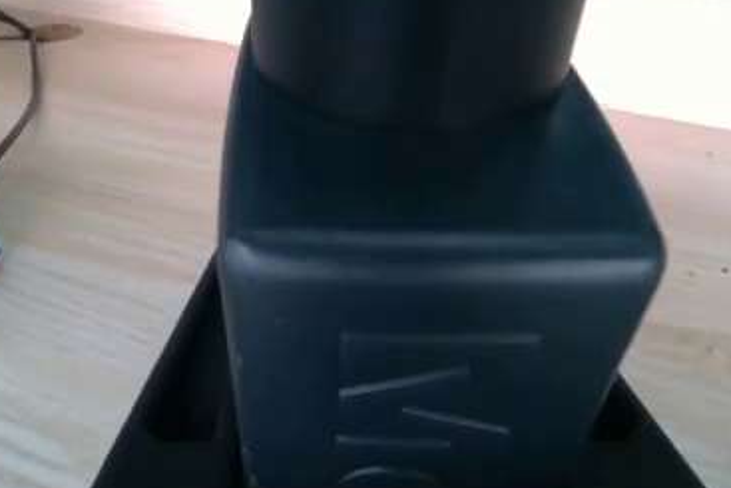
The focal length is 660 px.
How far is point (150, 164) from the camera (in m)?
0.386
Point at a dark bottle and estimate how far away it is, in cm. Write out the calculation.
Pixel: (439, 257)
Edge pixels: (222, 225), (656, 225)
Size in the image = 656 - 222 = 434 px
Actual size: about 3.7 cm
Distance = focal length * actual size / size in the image = 660 * 3.7 / 434 = 5.6 cm
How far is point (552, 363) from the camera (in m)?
0.060
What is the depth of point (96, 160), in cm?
39.1
